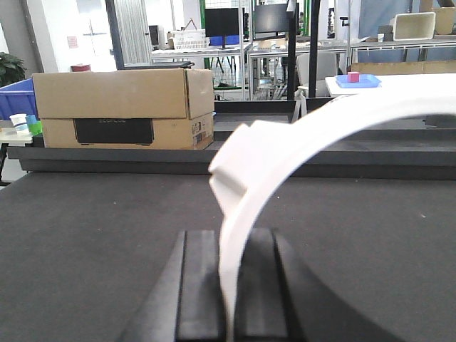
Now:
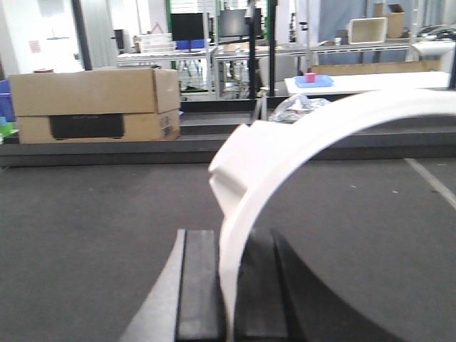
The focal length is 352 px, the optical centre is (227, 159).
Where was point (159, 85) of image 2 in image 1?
[192, 88]
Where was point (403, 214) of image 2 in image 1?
out of view
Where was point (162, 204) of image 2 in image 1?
[192, 224]
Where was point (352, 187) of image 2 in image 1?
[418, 214]
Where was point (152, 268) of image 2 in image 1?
hidden
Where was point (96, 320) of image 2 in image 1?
out of view
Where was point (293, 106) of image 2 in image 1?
hidden
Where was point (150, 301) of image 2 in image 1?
on the gripper
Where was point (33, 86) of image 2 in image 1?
[59, 87]
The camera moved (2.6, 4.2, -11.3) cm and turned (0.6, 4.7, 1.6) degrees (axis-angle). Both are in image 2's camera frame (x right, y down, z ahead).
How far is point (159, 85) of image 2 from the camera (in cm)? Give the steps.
In image 1: (192, 88)
Lens distortion: small
Corrected for the turn = (192, 88) rotated by (-0.6, -4.7, -1.6) degrees = (161, 92)
Disparity in y = 92 - 85 = 7 px, too small to triangulate
Depth: about 105.5 cm
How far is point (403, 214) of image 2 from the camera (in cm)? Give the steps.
In image 1: out of view, so can't triangulate
Depth: about 74.2 cm
